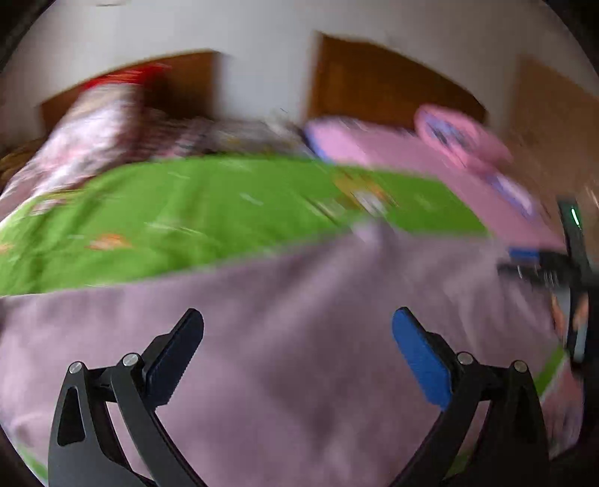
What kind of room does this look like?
It looks like a bedroom.
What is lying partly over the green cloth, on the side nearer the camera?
A plain mauve cloth is lying partly over the green one.
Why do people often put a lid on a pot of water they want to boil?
The lid keeps heat in, so the water boils sooner.
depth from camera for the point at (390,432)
Somewhere near 0.132 m.
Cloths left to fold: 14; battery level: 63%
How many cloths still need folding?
14 cloths
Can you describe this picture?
A slightly blurry view past two dark gripper fingers shows beds with wooden headboards, covered with mauve, green, pink and patterned cloths.
